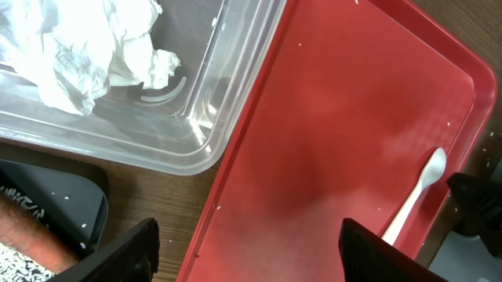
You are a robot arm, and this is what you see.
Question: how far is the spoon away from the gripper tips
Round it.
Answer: approx. 0.32 m

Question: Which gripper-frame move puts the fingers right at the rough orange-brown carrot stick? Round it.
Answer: left 0.16 m, down 0.07 m, forward 0.06 m

